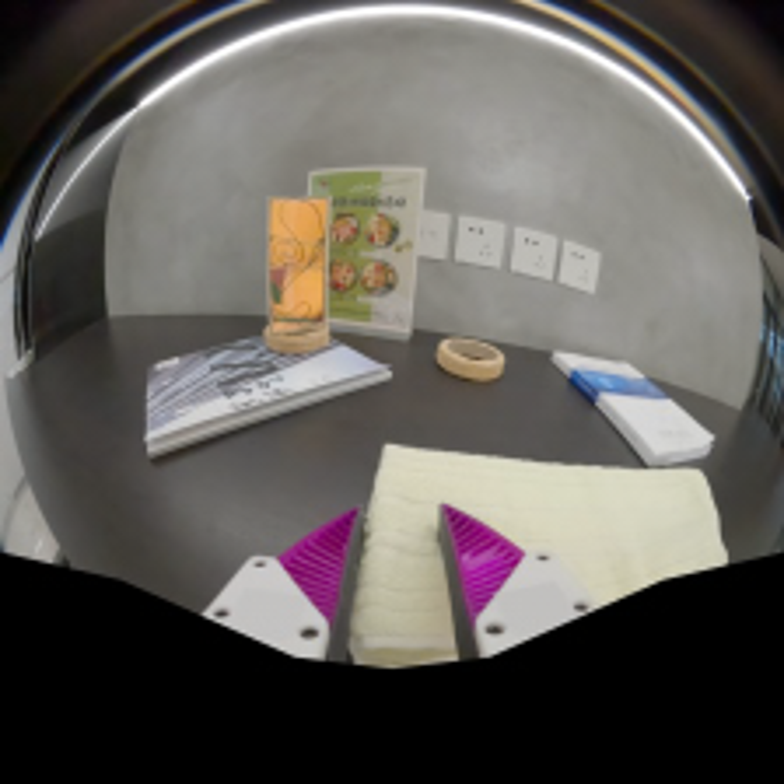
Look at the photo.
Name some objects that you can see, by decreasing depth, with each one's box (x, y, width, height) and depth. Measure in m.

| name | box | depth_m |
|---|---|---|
| white wall socket | [420, 210, 32, 49] | 0.495 |
| white wall socket | [455, 217, 53, 53] | 0.493 |
| white wall socket | [511, 228, 45, 52] | 0.482 |
| masking tape roll | [438, 340, 66, 42] | 0.476 |
| white wall socket | [560, 242, 42, 52] | 0.473 |
| green menu board | [308, 168, 119, 172] | 0.452 |
| magazine | [144, 336, 248, 119] | 0.308 |

